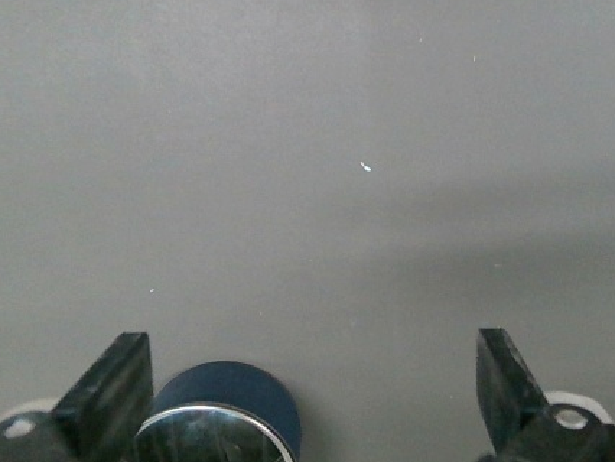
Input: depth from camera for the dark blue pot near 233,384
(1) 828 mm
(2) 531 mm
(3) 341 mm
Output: 2
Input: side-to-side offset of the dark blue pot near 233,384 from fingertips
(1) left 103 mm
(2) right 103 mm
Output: 1
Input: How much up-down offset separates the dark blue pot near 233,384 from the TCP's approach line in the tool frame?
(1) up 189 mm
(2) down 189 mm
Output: 2
